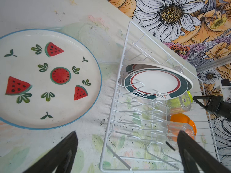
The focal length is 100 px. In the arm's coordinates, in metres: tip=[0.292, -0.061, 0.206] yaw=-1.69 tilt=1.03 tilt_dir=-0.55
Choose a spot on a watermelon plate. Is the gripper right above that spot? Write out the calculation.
Watermelon plate: at (41, 78)
Where the gripper would land: (79, 133)
Error right in the picture ≈ -0.096 m
Error up in the picture ≈ 0.099 m
Picture right, in the arm's axes = (cos(yaw), sin(yaw)) = (cos(-1.69), sin(-1.69)) = (-0.119, -0.993)
Picture up, in the arm's axes = (-sin(yaw), cos(yaw)) = (0.993, -0.119)
Move = error right × picture right + error up × picture up = -0.096 × (-0.119, -0.993) + 0.099 × (0.993, -0.119) = (0.110, 0.084) m
Target = tip + move = (0.292, -0.061) + (0.110, 0.084) = (0.402, 0.023) m
Distance to move = √(0.110² + 0.084²) = 0.138 m
Lined up (within 0.02 m)? 0.138 ≥ 0.02, so no
